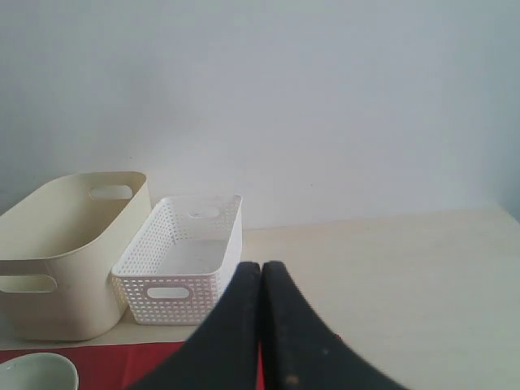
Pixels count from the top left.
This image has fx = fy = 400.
After exchanging the two side halves of this picture, would the left half contain the white basket @ column 163, row 280?
Answer:
no
Which way should the white basket @ column 163, row 280 slide to reach the nearer side edge of the photo, left or right?
Answer:
left
